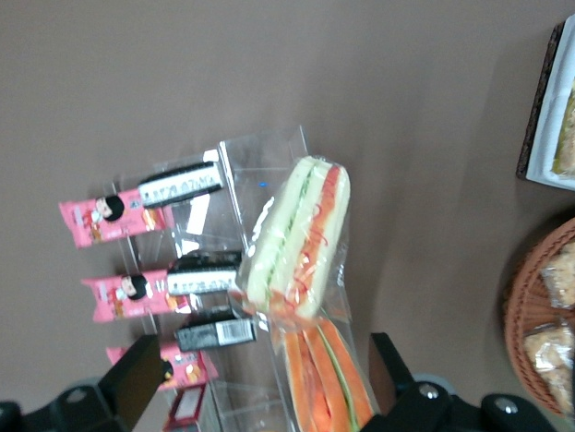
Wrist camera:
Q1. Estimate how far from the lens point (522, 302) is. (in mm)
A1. 444

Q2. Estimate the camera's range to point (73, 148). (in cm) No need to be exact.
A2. 45

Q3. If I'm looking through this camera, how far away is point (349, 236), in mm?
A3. 473

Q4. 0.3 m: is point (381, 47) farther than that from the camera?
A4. Yes

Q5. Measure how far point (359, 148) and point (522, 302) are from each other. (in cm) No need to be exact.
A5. 28

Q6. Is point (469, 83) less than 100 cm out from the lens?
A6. Yes

